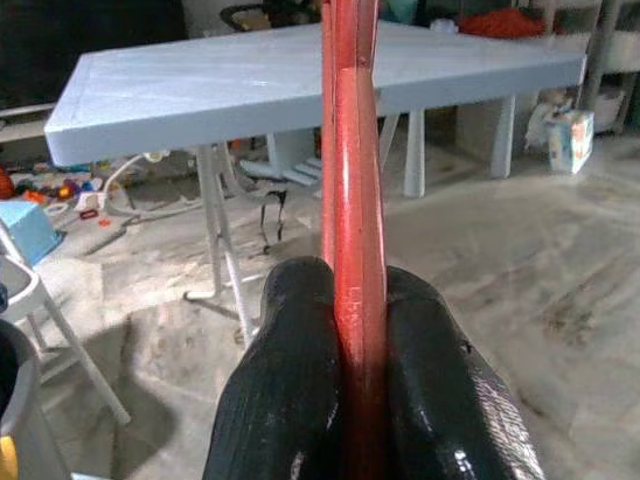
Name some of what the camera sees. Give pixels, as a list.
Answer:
- hanger (353, 150)

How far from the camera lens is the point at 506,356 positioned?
3.700 feet

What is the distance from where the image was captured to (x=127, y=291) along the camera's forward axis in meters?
1.47

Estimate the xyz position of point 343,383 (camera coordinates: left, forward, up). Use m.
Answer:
(-0.003, 0.068, -0.020)

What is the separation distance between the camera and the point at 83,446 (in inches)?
39.06

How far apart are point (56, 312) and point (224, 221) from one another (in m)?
0.39

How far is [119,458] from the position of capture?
0.97 m

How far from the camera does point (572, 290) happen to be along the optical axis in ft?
4.36

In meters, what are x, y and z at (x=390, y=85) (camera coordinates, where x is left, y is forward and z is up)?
(-0.089, 0.610, 0.195)

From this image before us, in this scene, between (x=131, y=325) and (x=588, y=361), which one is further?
(x=131, y=325)

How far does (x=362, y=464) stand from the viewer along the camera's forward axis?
0.209 ft

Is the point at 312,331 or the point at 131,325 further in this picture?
the point at 131,325

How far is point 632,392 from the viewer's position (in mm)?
1019

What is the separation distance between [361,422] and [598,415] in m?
1.13

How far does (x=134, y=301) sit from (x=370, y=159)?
1461mm

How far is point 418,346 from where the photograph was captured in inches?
2.55

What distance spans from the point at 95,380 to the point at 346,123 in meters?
1.09

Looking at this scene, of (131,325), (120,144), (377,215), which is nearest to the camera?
(377,215)
